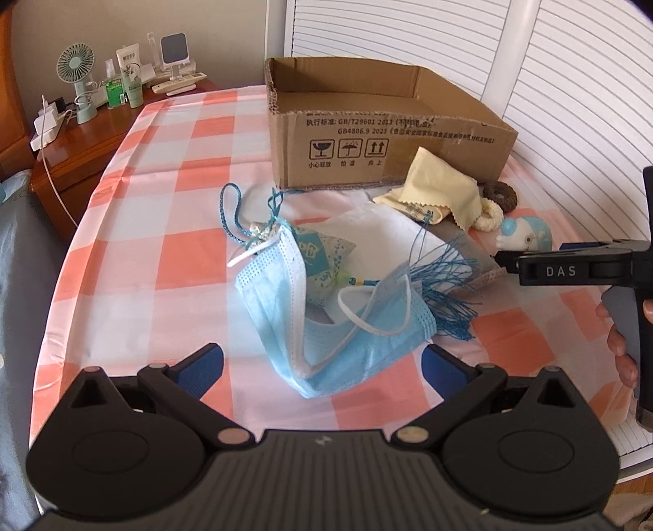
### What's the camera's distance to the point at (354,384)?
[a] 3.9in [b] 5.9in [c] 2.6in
[b]

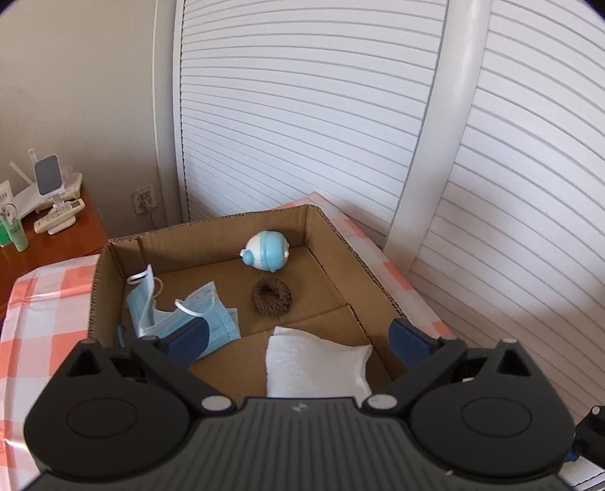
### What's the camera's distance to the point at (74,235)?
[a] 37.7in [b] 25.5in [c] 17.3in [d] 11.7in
[c]

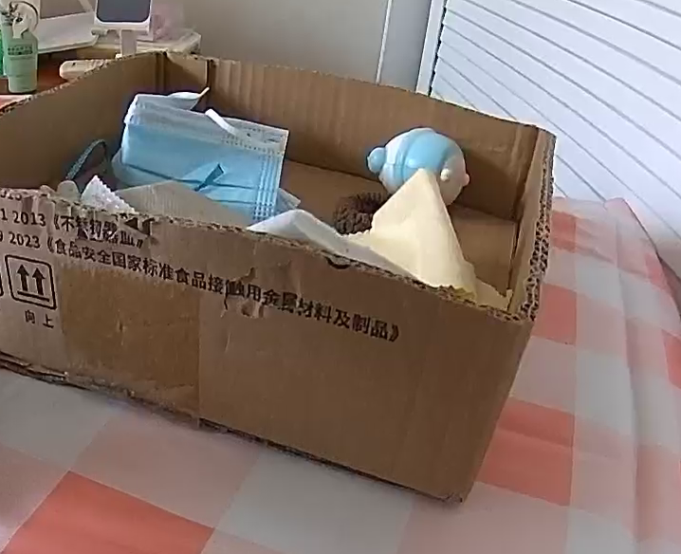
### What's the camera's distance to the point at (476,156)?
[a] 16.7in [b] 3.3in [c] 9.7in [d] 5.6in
[a]

